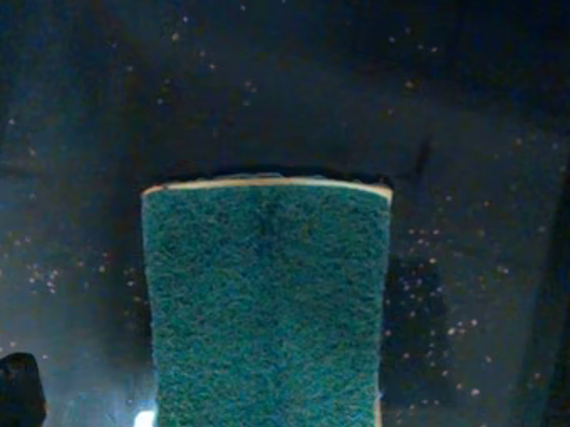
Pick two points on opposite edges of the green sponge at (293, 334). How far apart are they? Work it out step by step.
Actual span ≈ 5.5 cm
Edges: (151, 334), (379, 334)
Span in the image = 379 − 151 = 228 px
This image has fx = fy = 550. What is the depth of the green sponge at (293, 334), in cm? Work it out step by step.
Depth = focal length × actual span ÷ span in the image = 550 × 5.5 ÷ 228 = 13.3 cm
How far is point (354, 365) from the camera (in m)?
0.13
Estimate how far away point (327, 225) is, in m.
0.13
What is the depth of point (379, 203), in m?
0.13
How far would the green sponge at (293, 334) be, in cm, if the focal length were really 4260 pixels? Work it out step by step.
Depth = focal length × actual span ÷ span in the image = 4260 × 5.5 ÷ 228 = 102.8 cm
